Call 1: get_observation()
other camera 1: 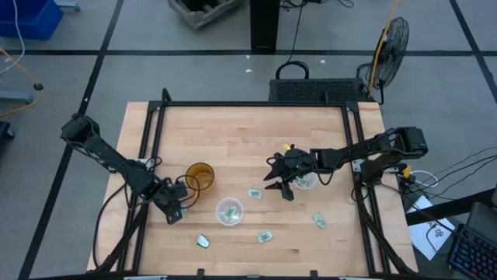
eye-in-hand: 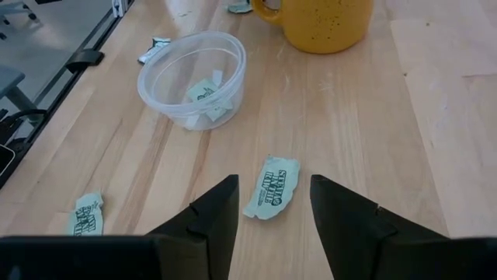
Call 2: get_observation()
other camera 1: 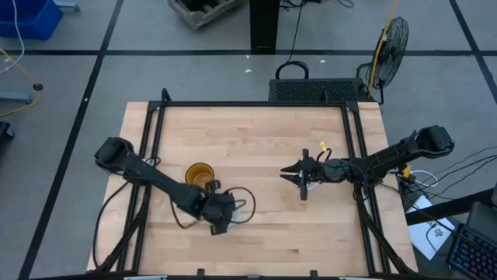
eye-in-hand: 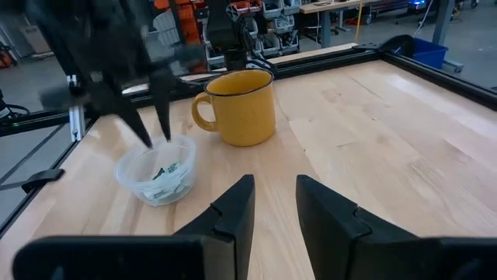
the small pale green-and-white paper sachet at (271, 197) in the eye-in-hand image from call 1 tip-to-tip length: 5.5cm.
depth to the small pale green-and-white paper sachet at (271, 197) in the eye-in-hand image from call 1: 20.1cm.
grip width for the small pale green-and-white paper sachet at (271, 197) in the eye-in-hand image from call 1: 3.1cm.
